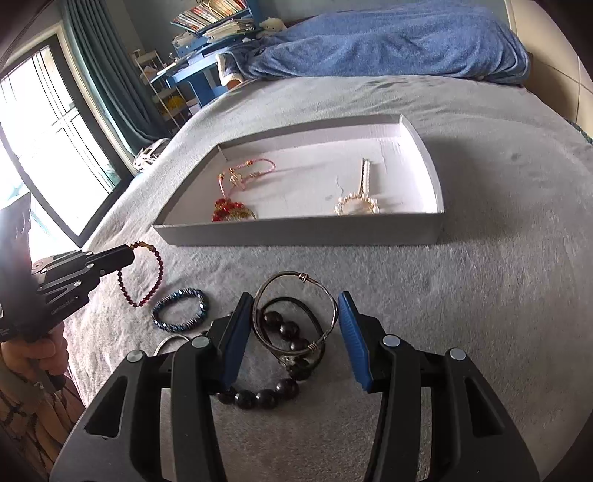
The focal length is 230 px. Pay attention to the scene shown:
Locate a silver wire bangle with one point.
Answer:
(296, 276)

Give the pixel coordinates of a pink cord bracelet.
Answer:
[248, 172]

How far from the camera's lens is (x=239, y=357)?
0.08m

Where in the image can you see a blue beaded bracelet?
(178, 307)

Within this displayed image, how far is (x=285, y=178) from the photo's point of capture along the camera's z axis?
0.27 meters

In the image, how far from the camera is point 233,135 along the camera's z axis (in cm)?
45.4

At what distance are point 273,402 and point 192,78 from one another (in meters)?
2.11

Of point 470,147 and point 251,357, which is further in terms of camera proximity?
point 470,147

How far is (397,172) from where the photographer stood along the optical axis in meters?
0.22

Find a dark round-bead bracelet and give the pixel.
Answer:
[259,398]

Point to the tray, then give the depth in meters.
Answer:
(296, 231), 0.181 meters

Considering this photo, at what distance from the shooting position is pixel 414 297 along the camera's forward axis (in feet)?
0.45

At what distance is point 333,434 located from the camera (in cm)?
9.6

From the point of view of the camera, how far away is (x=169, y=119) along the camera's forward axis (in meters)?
1.71

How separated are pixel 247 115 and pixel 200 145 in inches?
5.96

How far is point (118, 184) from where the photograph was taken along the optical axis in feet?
5.21

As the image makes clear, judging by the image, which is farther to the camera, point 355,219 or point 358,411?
point 355,219

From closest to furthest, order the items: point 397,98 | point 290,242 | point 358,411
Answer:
point 358,411
point 290,242
point 397,98

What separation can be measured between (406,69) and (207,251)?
892 millimetres

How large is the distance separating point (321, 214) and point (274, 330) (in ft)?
0.38

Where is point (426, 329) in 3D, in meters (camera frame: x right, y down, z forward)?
(0.085, 0.055, 0.121)

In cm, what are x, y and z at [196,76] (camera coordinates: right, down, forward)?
(-81.7, -141.5, 142.0)
